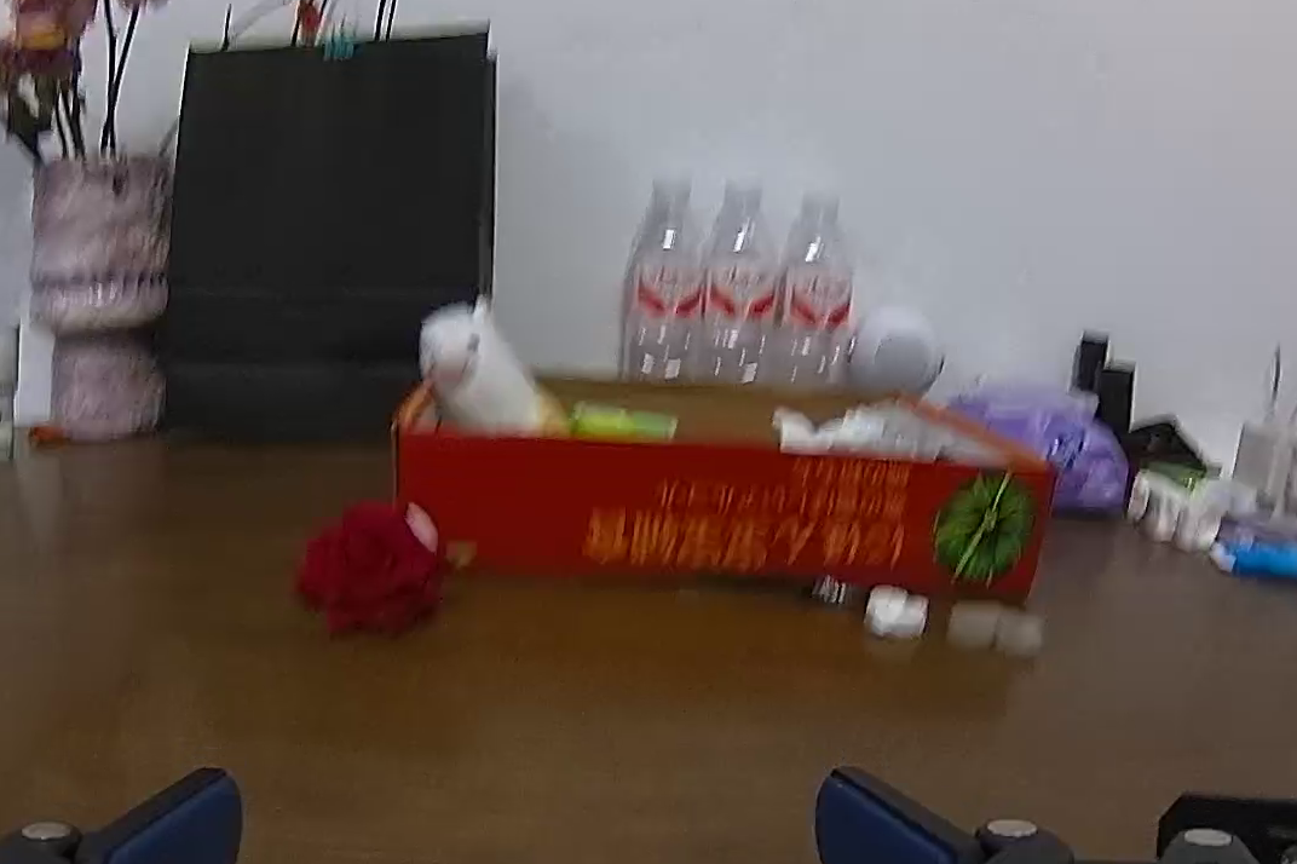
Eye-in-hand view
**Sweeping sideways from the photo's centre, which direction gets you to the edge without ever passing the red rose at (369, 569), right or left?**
Right.

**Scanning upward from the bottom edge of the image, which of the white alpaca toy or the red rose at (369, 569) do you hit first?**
The red rose.

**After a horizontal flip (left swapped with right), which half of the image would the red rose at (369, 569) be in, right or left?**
Right.

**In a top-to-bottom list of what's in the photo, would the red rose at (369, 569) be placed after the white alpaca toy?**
Yes.

